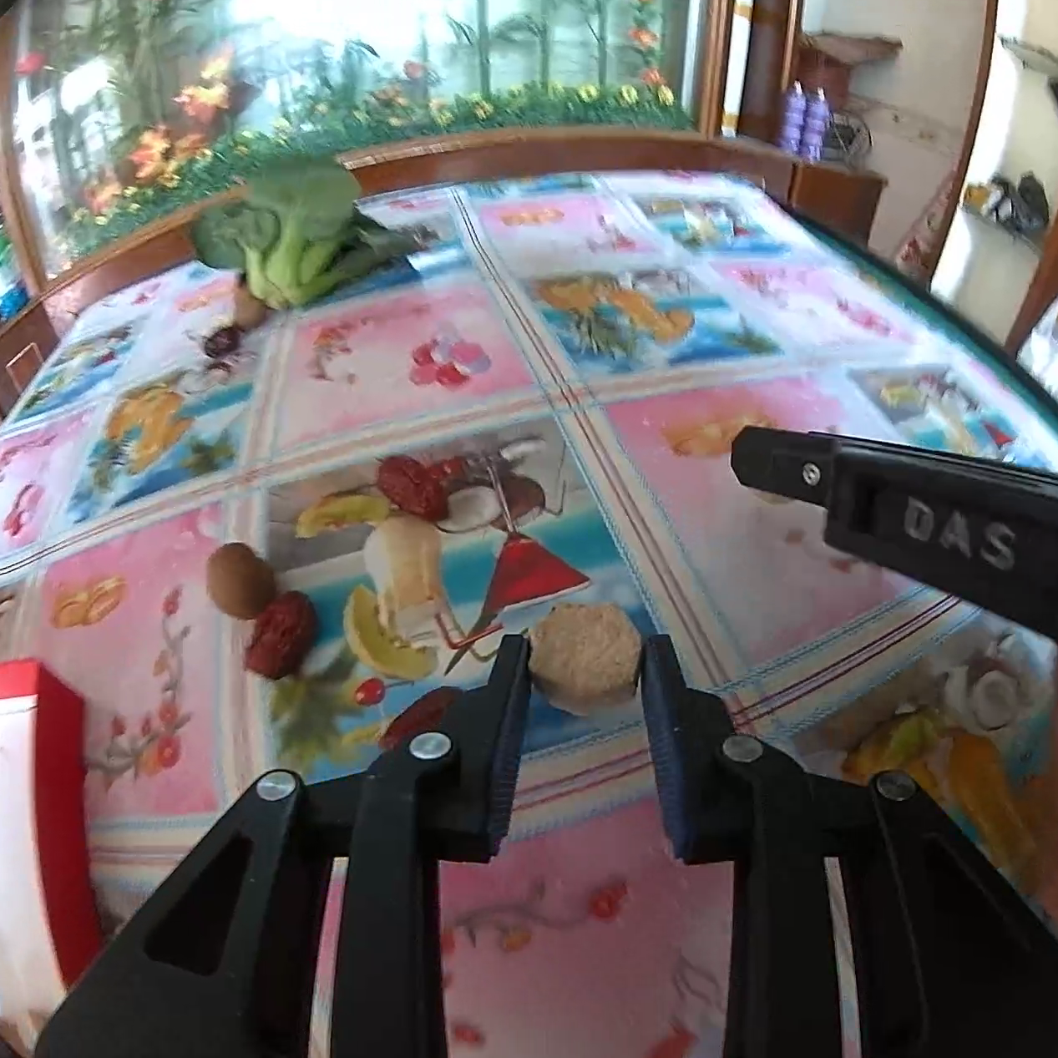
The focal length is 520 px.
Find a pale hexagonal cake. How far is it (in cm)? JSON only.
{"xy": [586, 655], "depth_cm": 11.4}
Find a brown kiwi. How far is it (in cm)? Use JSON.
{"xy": [240, 580], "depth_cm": 12.9}
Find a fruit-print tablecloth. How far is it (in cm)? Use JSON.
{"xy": [756, 558], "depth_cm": 16.5}
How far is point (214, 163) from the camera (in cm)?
67.6
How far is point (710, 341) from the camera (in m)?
0.254
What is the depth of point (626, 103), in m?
0.948
